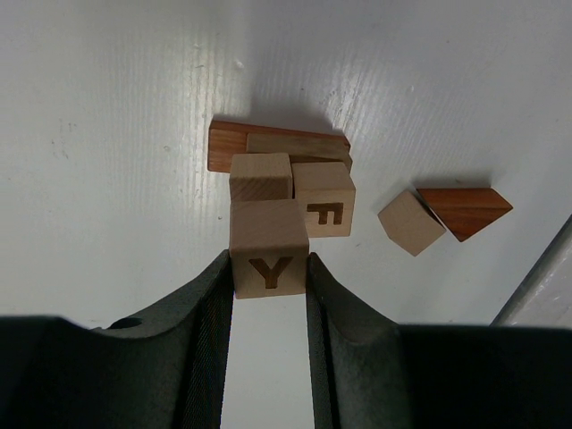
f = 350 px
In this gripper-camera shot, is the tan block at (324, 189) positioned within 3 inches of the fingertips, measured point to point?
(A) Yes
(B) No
A
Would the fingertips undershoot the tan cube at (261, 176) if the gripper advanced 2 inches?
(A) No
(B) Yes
A
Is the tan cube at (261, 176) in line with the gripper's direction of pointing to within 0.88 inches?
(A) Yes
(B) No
A
